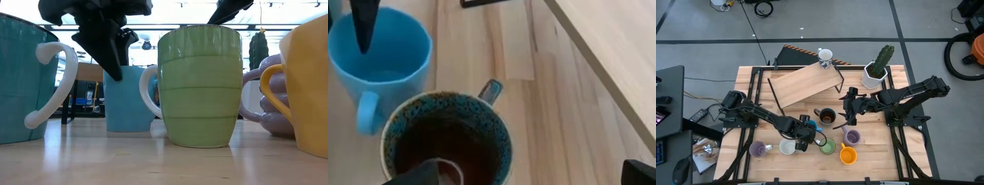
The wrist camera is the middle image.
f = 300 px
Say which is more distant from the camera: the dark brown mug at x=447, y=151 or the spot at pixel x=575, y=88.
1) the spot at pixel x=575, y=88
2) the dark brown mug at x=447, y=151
1
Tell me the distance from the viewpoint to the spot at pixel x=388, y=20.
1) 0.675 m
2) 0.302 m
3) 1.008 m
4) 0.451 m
2
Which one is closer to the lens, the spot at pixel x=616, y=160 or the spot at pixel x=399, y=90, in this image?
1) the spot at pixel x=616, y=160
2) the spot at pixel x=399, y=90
2
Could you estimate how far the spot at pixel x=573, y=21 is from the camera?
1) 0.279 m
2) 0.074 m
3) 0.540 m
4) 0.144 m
1
